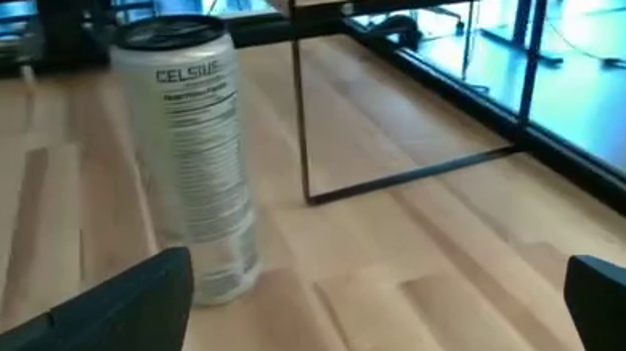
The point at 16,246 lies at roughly 368mm from the camera.
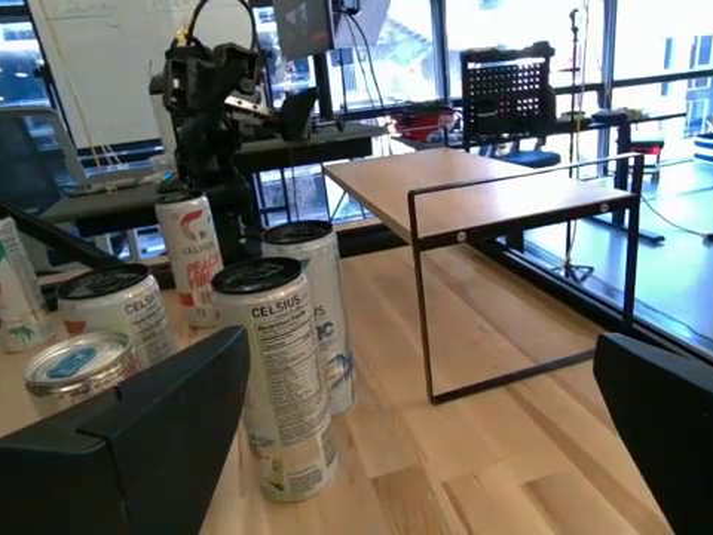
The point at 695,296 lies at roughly 2243mm from the camera.
